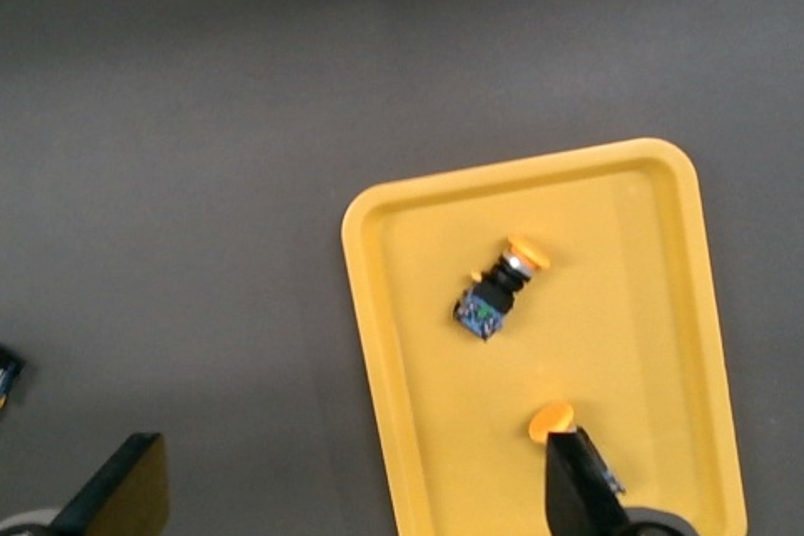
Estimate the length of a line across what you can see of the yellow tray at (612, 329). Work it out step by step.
Actual size ≈ 26.4 cm
Opposite edges: (374, 399), (718, 342)
Apparent size = sqrt((718 - 374)^2 + (399 - 342)^2) = 349 px
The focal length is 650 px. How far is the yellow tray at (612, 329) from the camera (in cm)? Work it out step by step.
Distance from the camera = focal length * actual size / apparent size = 650 * 26.4 / 349 = 49.2 cm
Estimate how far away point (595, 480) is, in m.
0.12
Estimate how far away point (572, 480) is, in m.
0.12
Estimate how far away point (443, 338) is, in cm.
52.7
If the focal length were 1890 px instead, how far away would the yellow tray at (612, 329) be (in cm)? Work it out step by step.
Distance from the camera = focal length * actual size / apparent size = 1890 * 26.4 / 349 = 143.0 cm
